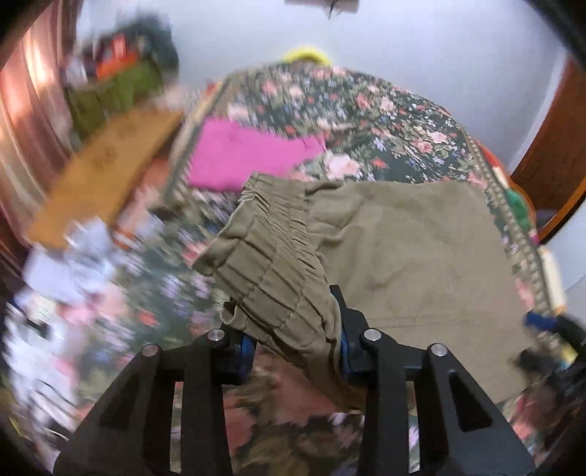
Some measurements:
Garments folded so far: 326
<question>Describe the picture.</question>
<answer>A black gripper holds a bunched-up olive cloth over a floral-patterned surface, with a folded pink cloth behind it and blurry items around the edges.</answer>
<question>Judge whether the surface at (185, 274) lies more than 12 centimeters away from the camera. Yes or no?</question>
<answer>yes</answer>
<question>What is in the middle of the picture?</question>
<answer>A bunched-up olive cloth</answer>
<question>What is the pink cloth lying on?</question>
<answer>A floral-patterned fabric surface</answer>
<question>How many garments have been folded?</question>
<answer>326 garments have been folded so far.</answer>
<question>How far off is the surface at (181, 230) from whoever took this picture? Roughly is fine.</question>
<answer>approx. 27 centimeters</answer>
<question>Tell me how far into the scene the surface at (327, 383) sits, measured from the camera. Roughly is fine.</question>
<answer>approx. 8 centimeters</answer>
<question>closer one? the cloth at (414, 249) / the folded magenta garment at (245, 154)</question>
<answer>the cloth</answer>
